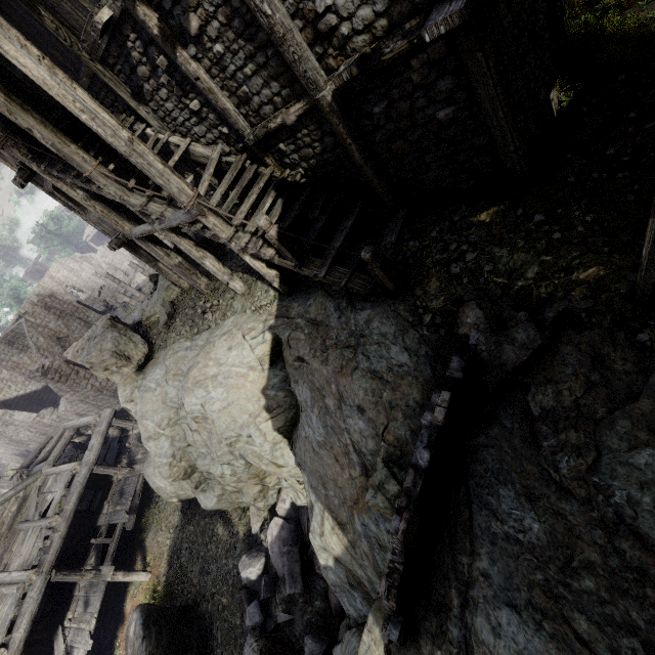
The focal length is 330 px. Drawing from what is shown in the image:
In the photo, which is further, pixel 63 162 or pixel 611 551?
pixel 63 162

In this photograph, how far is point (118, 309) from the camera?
38.8 metres

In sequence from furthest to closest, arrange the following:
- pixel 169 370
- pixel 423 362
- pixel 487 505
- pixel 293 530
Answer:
pixel 169 370, pixel 293 530, pixel 423 362, pixel 487 505

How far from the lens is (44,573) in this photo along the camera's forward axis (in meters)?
13.1

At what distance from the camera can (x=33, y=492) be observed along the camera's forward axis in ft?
50.4

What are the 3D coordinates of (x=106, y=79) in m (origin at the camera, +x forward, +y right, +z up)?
(7.55, -5.08, 5.72)

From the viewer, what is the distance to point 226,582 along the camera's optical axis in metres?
12.4

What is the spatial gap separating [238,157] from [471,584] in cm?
916

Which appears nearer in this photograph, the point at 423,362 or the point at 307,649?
the point at 423,362

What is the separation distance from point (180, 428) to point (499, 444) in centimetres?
1030

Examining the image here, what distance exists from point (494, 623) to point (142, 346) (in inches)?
506

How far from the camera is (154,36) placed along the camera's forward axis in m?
6.05

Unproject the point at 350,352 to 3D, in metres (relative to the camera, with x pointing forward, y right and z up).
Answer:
(6.45, 0.45, -0.49)

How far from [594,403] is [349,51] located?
230 inches

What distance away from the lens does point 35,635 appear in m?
13.6

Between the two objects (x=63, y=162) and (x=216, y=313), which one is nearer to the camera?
(x=63, y=162)

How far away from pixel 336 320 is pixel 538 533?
16.0 feet

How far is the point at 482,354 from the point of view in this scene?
15.5 feet

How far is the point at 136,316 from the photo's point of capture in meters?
17.3

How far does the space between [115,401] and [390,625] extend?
24980 mm

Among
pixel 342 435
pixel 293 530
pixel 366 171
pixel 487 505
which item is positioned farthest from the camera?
pixel 293 530

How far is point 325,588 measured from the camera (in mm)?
8891

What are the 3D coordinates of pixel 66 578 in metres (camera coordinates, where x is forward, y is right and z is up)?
(13.35, -10.66, -10.24)
